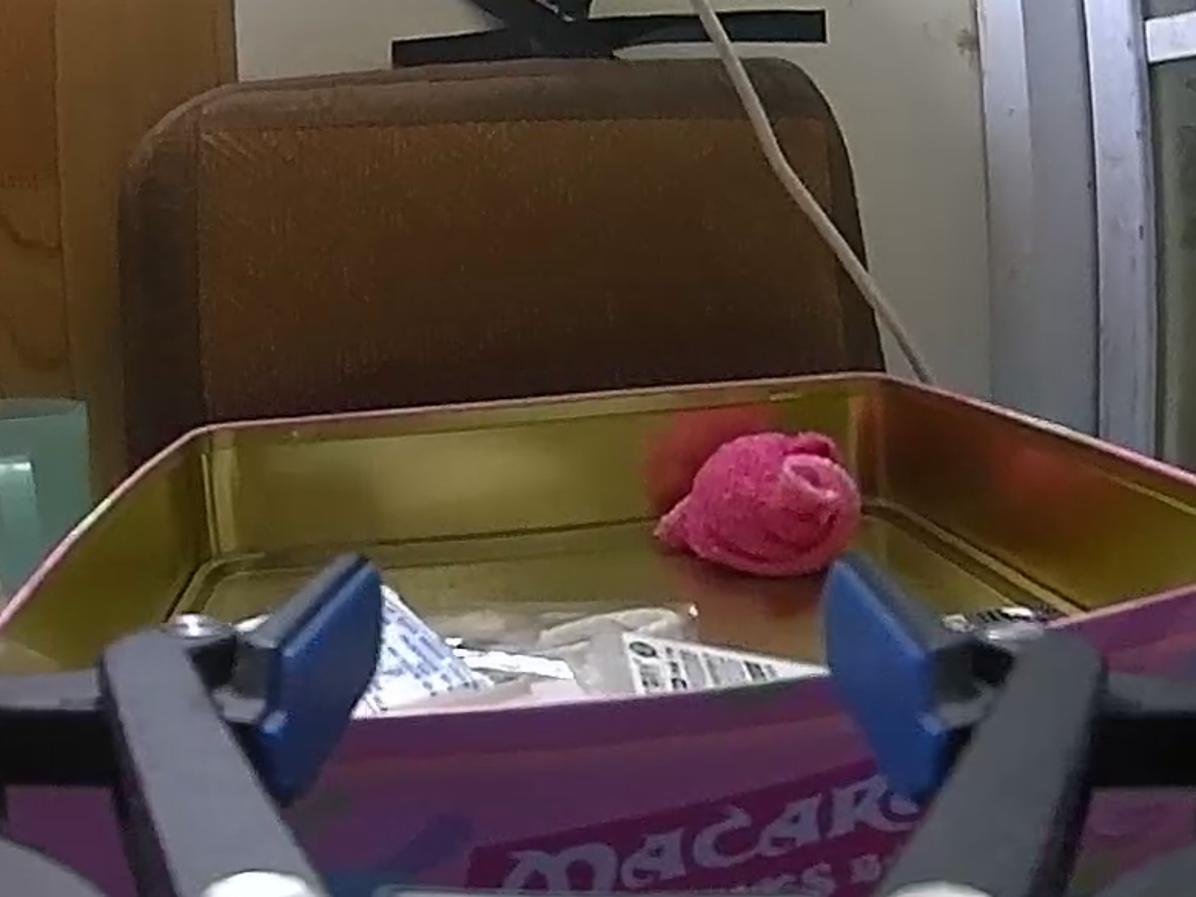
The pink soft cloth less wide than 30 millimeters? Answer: No
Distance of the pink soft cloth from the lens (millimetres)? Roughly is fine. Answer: 408 millimeters
